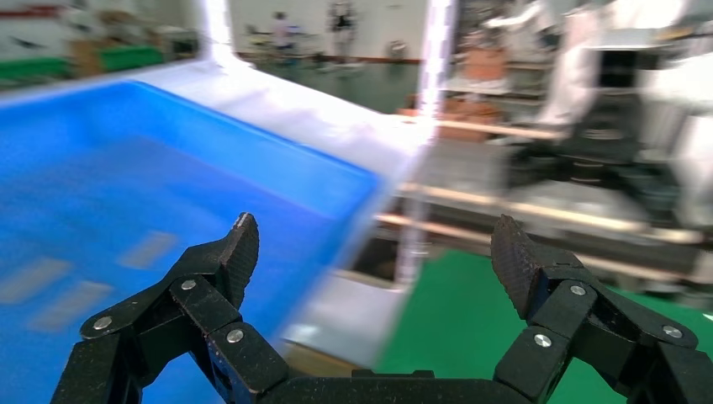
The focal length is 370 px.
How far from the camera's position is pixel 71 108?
0.418m

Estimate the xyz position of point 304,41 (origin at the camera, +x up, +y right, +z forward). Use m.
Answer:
(2.345, -0.748, 5.190)

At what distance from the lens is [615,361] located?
10.1cm

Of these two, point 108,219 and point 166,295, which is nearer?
point 166,295

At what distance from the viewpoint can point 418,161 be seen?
0.595 meters

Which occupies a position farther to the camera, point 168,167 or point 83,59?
point 83,59

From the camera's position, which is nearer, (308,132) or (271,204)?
(271,204)

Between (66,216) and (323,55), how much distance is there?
17.753 feet

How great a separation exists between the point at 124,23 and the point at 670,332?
4.812 m

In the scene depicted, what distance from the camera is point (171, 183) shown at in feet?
1.353

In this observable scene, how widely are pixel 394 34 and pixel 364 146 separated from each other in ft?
16.617

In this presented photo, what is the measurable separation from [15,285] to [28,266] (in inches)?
0.79

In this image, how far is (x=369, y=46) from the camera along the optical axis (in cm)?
521.1

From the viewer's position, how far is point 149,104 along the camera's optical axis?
472 millimetres

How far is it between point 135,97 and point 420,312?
54.7 cm

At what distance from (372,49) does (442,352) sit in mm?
5269

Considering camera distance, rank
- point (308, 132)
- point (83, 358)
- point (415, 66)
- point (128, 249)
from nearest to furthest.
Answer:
1. point (83, 358)
2. point (128, 249)
3. point (308, 132)
4. point (415, 66)

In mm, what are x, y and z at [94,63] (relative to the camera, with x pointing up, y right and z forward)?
(1254, -2306, 3180)

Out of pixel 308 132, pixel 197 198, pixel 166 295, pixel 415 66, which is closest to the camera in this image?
pixel 166 295

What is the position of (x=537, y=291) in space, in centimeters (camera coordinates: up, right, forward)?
(-2.9, 6.1, 12.2)

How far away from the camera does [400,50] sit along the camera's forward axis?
5184 millimetres

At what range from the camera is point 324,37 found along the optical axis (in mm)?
5164

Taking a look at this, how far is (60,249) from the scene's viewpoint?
305 mm
